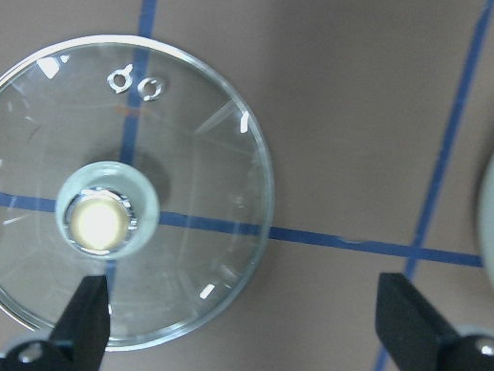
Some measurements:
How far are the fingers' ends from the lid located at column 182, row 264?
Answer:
About 18.7 cm.
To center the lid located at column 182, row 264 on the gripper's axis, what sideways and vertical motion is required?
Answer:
Left 3.6 cm; down 6.5 cm.
